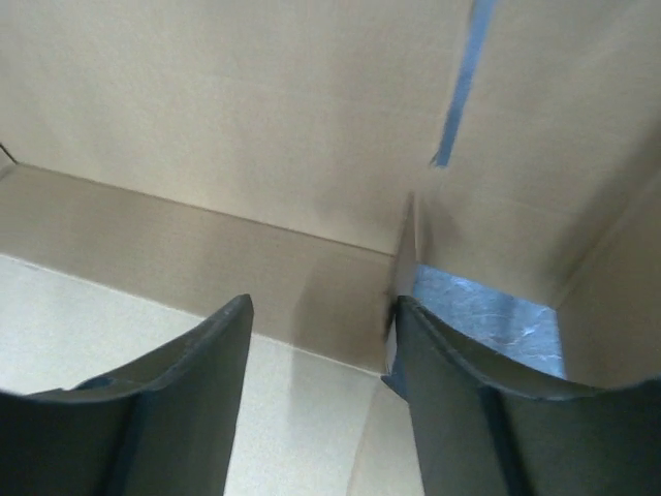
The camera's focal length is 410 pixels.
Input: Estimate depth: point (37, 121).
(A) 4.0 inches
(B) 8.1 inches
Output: (B)
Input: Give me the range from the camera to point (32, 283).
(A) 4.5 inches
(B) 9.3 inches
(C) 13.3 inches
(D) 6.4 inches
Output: (B)
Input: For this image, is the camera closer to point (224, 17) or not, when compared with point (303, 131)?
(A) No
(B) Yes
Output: (B)
